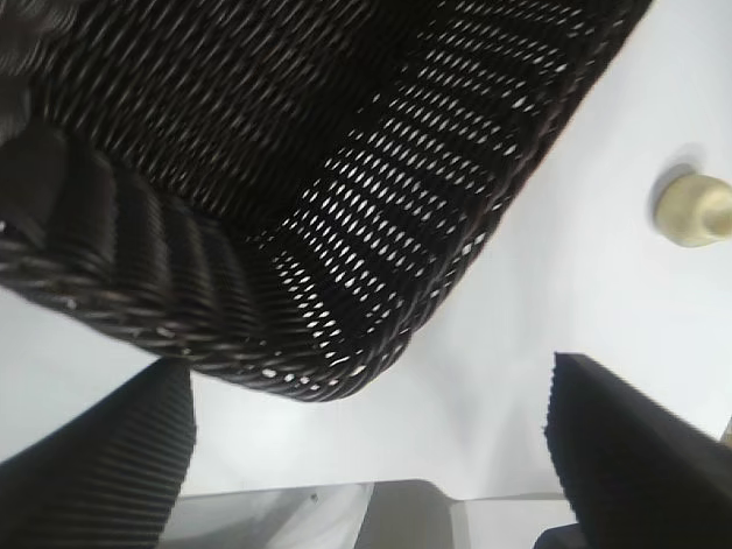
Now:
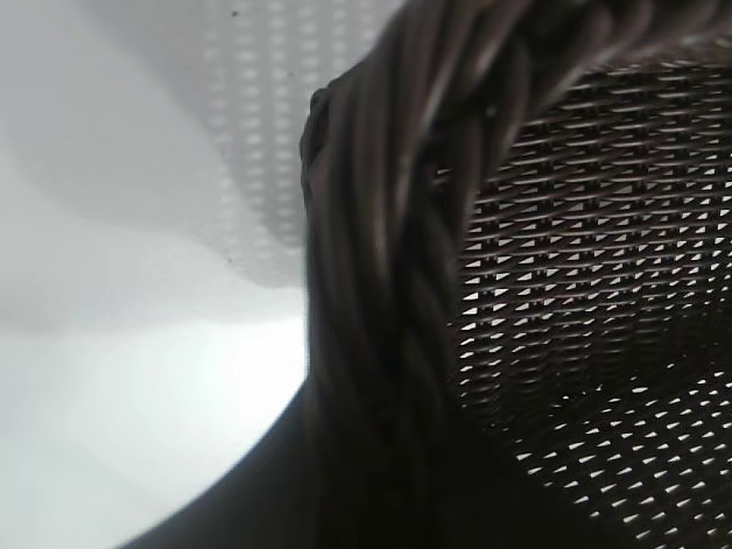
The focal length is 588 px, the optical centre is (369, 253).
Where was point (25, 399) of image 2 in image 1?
[19, 341]
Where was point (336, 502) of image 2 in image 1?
on the gripper
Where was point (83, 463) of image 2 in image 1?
[81, 388]
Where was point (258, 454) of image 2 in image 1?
on the gripper
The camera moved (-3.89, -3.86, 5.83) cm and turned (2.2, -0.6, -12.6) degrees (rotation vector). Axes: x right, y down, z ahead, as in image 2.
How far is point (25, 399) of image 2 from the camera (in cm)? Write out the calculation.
Match in image 1: (19, 341)
Lens distortion: small
Without the rotation = (19, 341) rotated by (-2.2, 0.6, 12.6) degrees = (13, 286)
Disparity in y = 286 - 399 = -113 px
Pixels from centre = 286 - 253 = 33 px
Depth = (focal length · move down - pixels from centre · move ahead) / disparity = (588 · (-3.86) - 33 · 5.83) / (-113) = (-2269.68 - 192.39) / (-113) = -2462.07 / (-113) = 21.8 cm
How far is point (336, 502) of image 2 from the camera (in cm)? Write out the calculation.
Match in image 1: it moves with the camera, so can't triangulate
Depth by eye ≈ 6.8 cm
